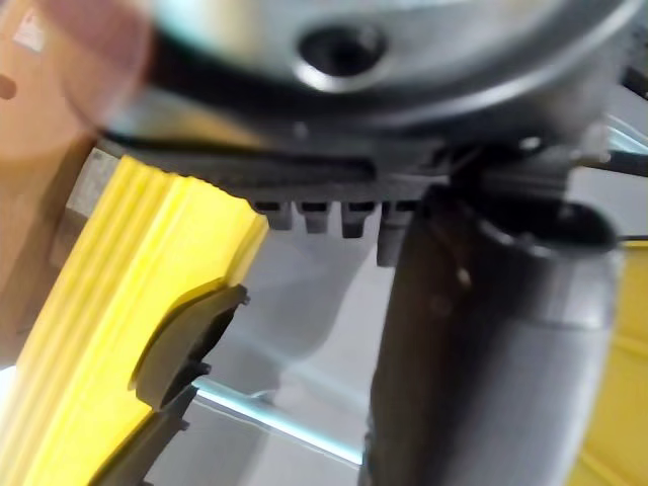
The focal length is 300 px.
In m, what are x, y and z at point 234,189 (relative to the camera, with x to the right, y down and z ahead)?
(-0.028, -0.019, 0.079)

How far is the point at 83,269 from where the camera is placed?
0.209 metres

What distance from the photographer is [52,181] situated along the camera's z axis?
376 millimetres

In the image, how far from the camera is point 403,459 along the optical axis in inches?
2.38

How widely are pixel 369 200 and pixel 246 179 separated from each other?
0.033 meters

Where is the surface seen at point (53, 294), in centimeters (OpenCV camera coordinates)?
(-20.1, 2.3, 20.9)

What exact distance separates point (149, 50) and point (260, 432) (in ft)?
2.428

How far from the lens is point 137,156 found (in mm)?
63

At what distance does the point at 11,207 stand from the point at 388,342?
0.526 meters

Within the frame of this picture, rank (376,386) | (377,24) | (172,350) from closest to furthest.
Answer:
(377,24) < (376,386) < (172,350)

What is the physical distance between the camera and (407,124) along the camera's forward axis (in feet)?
0.177

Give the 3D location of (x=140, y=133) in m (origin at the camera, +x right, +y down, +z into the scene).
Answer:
(-0.039, -0.025, 0.058)

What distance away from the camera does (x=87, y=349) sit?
220mm

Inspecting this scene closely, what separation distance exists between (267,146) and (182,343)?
12.53 inches

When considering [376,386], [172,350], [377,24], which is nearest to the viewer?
[377,24]

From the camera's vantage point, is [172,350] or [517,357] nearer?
[517,357]

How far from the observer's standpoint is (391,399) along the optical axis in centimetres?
6.5

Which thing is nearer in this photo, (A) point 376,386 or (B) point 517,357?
(B) point 517,357

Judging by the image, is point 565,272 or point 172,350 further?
point 172,350

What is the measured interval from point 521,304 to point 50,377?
30.7 centimetres

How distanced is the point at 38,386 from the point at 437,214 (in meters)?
0.311

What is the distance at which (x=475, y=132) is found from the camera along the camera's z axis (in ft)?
0.180

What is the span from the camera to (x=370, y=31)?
45 mm
